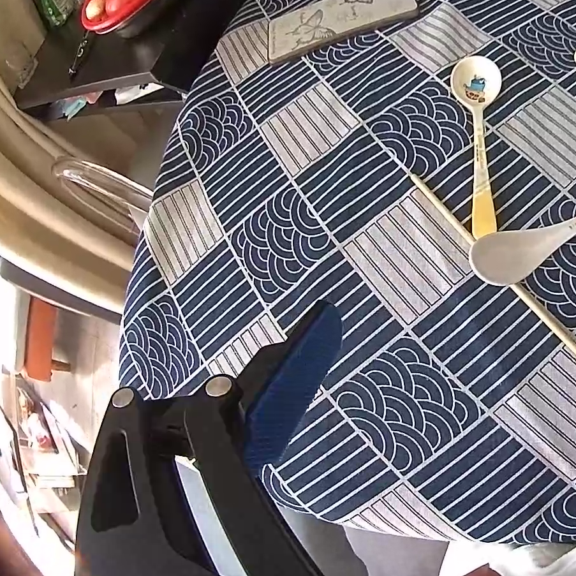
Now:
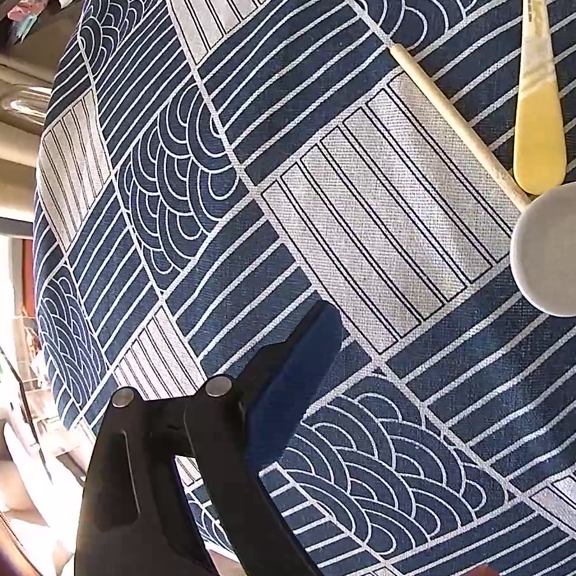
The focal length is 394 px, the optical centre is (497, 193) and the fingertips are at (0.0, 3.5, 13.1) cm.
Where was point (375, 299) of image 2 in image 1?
[406, 296]
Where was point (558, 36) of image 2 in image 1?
[492, 167]
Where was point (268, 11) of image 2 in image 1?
[338, 151]
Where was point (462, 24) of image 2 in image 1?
[445, 163]
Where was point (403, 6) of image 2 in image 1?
[415, 153]
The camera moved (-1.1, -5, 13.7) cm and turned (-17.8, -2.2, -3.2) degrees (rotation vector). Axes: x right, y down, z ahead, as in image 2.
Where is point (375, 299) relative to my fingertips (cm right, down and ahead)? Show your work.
Match in image 1: (406, 296)
Lens distortion: small
With the camera's turn undone = (406, 296) rotated by (17.8, 2.2, 3.2) degrees = (422, 166)
Shift in y = 166 - 299 = -133 px
Pixels from centre = 166 - 193 = -27 px
Depth = (focal length * move down - pixels from centre * move ahead) / shift = (394 * (-5) - (-27) * 13.7) / (-133) = (-1970 - (-369.9)) / (-133) = -1600.1 / (-133) = 12.0 cm
Right of the camera ~ -3.9 cm
Down from the camera ~ 3.4 cm
From the fingertips = (right, down, depth) - fingertips = (-3.9, 3.4, 12.0) - (0.0, 3.5, 13.1) = (-3.9, -0.1, -1.1) cm
Between the fingers? maybe
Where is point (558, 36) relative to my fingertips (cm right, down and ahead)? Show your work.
Match in image 1: (492, 167)
Lens distortion: too large to triangulate
Depth by eye ~ 13.7 cm
Right of the camera ~ 2.3 cm
Down from the camera ~ -5.9 cm
From the fingertips = (right, down, depth) - fingertips = (2.3, -5.9, 13.7) - (0.0, 3.5, 13.1) = (2.3, -9.4, 0.6) cm
Between the fingers? no
